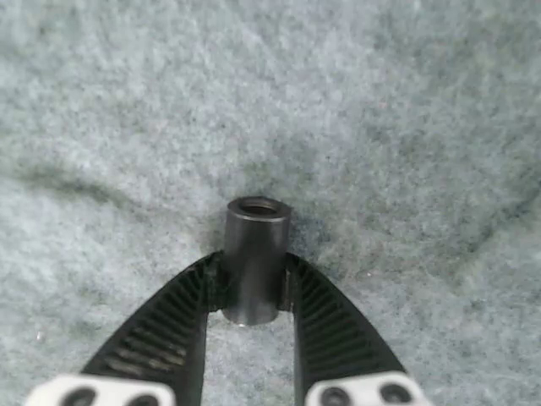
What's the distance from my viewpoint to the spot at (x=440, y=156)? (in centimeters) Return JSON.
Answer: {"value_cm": 11.1}
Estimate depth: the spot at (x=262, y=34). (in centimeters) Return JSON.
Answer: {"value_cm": 10.1}
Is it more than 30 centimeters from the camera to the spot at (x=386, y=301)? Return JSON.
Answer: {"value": false}
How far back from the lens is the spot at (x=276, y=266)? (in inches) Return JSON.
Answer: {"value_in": 4.3}
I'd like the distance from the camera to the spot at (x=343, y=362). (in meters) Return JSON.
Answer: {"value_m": 0.086}
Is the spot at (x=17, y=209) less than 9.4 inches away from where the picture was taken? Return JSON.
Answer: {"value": true}
